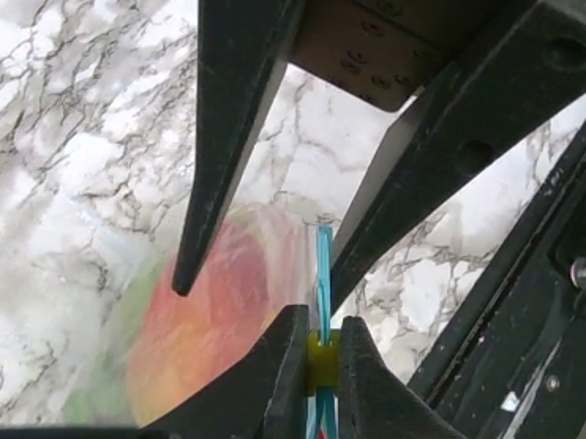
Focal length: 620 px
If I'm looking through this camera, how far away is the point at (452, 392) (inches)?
approximately 17.7 inches

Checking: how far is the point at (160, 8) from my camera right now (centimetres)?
approximately 42.5 centimetres

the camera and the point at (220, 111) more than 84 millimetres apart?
yes

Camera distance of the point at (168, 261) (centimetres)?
approximately 39.5 centimetres

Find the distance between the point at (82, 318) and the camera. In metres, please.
approximately 0.372 metres

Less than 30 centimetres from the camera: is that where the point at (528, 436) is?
no

